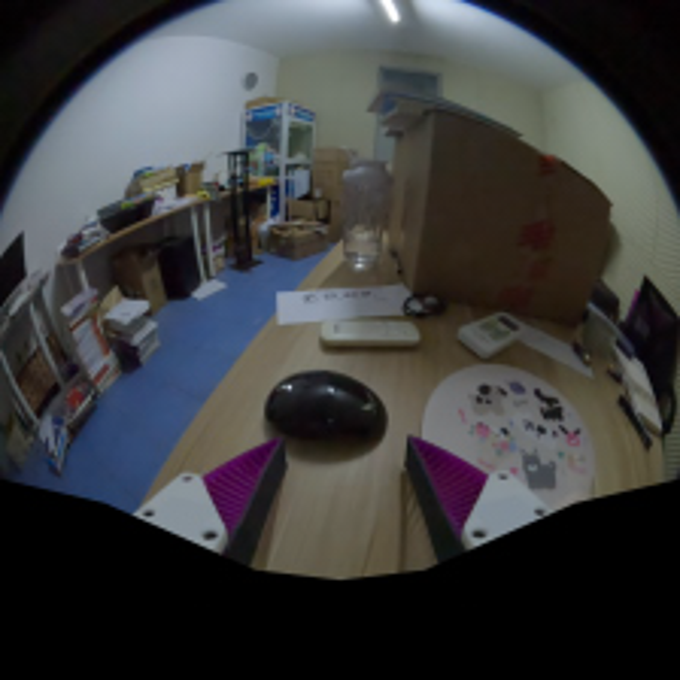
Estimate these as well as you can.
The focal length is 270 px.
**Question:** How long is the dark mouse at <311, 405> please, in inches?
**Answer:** 3.7 in or so.

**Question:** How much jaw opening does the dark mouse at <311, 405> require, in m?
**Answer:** About 0.054 m across.

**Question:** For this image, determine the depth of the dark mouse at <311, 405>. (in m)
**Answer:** The depth is 0.204 m.

